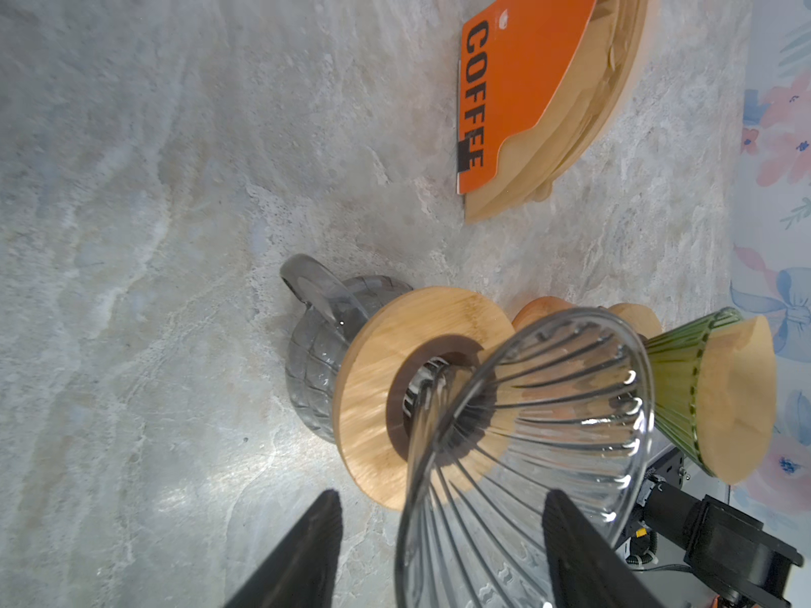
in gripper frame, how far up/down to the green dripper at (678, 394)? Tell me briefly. The gripper should go 36 mm down.
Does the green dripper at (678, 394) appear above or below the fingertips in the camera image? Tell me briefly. In the camera image, the green dripper at (678, 394) is above the fingertips.
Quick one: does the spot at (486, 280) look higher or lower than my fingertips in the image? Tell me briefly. In the image, the spot at (486, 280) appears higher than the fingertips.
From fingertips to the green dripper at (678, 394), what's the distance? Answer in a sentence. Right now, the green dripper is 161 mm from the gripper tips.
